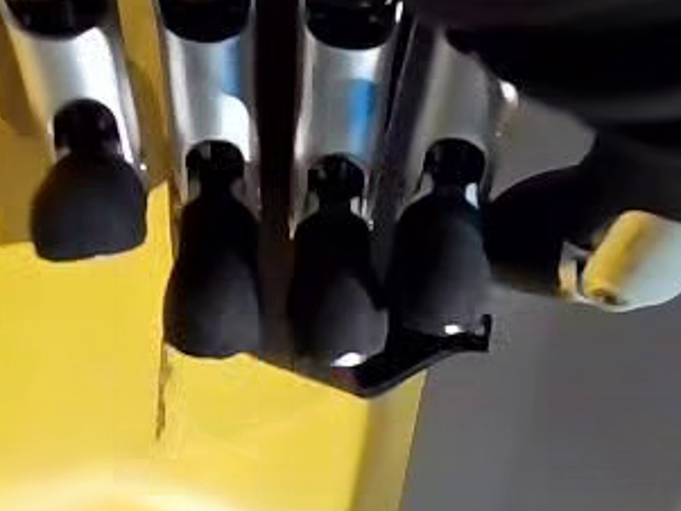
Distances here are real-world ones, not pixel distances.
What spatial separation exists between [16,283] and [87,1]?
0.057m

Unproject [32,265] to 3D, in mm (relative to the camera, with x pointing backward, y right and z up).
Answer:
(-128, -58, -2)

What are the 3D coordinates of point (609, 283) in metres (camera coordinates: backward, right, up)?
(-0.113, 0.041, -0.005)

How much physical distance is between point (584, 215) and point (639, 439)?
29.28 inches

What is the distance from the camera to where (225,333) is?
0.098m

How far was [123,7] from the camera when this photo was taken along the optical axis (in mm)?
122

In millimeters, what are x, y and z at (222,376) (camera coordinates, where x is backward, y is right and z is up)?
(-198, -34, -35)

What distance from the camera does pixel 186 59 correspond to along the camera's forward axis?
96 mm

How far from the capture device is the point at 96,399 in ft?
0.492

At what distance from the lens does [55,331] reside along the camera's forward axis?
0.136 metres

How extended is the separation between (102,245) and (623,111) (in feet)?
0.220

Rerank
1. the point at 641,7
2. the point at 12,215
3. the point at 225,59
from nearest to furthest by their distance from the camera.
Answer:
the point at 641,7 < the point at 225,59 < the point at 12,215

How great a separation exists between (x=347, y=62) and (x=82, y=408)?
0.320ft

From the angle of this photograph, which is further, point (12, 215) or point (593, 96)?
point (12, 215)

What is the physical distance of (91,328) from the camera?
0.475 ft

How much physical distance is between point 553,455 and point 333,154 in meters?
0.772

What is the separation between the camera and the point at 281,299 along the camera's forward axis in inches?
4.49

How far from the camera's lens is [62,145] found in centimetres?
10.3

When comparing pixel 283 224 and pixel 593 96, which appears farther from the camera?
pixel 283 224

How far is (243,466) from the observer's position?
222 mm

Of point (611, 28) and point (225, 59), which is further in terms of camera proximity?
point (225, 59)

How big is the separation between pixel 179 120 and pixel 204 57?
1.2cm

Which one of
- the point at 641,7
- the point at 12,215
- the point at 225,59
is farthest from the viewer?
the point at 12,215
